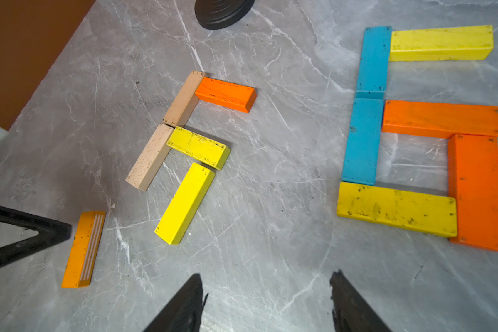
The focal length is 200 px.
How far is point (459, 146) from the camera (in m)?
0.17
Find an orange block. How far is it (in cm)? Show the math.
Position in the image: (476, 188)
Endpoints: (476, 136), (478, 247)
Apparent span = √((478 − 476)² + (247 − 136)²) = 111 px
Real span ≈ 8.9 cm
Depth = focal length × real span / apparent span = 200 × 8.9 / 111 = 16.0 cm
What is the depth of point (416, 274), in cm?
16.7
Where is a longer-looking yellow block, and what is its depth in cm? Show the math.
Position in the image: (174, 222)
Endpoints: (173, 198), (196, 210)
Apparent span = √((196 − 173)² + (210 − 198)²) = 26 px
Real span ≈ 3.3 cm
Depth = focal length × real span / apparent span = 200 × 3.3 / 26 = 25.4 cm
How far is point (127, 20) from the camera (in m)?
0.45
